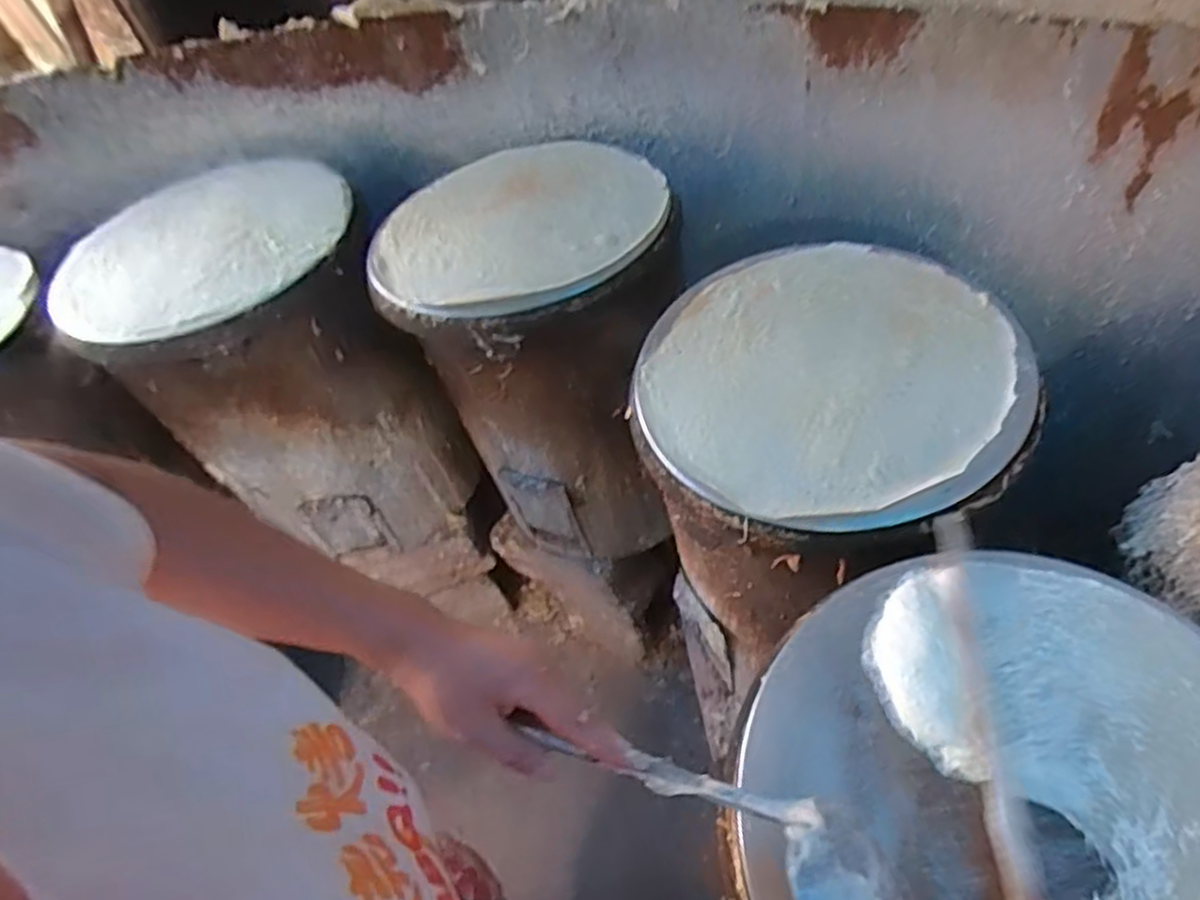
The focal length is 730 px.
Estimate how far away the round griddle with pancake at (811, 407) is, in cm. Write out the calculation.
Opposite edges: (629, 394), (1040, 394)
True span ≈ 40.1 cm
Span in pixels = 1040 - 629 = 411 px
Distance from the camera = focal length * true span / span in pixels = 730 * 40.1 / 411 = 71.2 cm
